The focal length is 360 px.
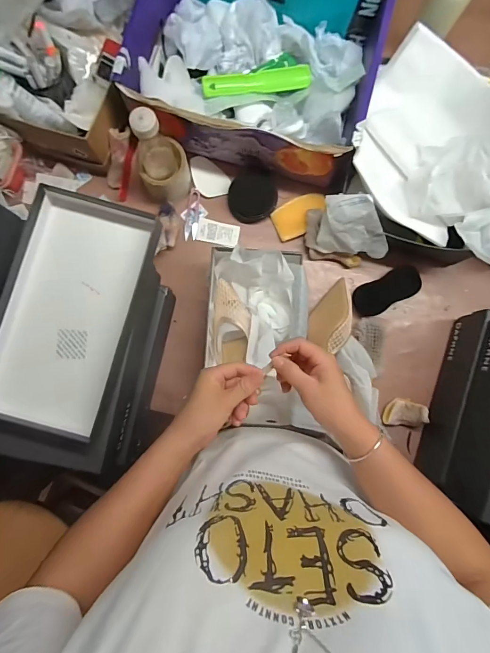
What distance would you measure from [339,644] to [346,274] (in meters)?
0.577

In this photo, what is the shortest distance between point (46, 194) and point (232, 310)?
0.319 meters

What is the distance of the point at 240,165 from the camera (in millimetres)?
675

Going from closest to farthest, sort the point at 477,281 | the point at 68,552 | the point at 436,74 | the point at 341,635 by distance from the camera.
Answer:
the point at 341,635, the point at 68,552, the point at 436,74, the point at 477,281

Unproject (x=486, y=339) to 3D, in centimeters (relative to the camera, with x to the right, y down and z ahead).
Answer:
(39.4, 2.1, 57.8)

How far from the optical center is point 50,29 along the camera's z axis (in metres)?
0.610

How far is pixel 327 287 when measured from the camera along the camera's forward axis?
0.692 metres

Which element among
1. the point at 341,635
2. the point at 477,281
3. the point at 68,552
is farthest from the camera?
the point at 477,281

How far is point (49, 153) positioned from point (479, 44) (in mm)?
920

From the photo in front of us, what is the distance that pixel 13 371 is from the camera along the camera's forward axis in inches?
18.54

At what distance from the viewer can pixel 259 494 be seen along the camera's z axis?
31.5 centimetres

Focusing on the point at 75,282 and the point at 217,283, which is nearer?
the point at 75,282

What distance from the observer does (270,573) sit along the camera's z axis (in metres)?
0.241

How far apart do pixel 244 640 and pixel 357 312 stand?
1.836ft

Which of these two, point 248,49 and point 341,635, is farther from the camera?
point 248,49

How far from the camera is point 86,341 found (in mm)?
486

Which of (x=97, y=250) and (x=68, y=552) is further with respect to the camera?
(x=97, y=250)

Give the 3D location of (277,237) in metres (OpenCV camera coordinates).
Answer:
(0.063, -0.172, 0.686)

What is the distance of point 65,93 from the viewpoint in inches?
25.67

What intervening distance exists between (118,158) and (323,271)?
44.1 centimetres

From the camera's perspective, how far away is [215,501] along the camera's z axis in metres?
0.303

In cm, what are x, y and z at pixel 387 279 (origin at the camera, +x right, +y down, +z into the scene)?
(27.1, -9.0, 67.5)

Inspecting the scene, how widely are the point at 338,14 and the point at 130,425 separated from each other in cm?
78.6
